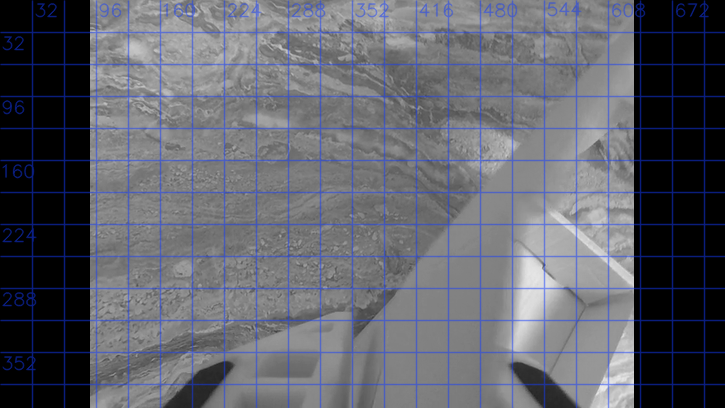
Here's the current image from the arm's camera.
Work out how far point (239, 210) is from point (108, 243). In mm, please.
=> 71
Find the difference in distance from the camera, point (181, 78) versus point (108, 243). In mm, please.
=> 57
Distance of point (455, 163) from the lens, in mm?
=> 263
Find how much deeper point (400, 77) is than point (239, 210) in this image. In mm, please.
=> 83
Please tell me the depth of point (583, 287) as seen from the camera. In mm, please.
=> 200
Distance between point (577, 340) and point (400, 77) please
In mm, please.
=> 234
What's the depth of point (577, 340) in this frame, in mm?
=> 195
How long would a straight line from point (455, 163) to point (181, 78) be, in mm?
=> 214
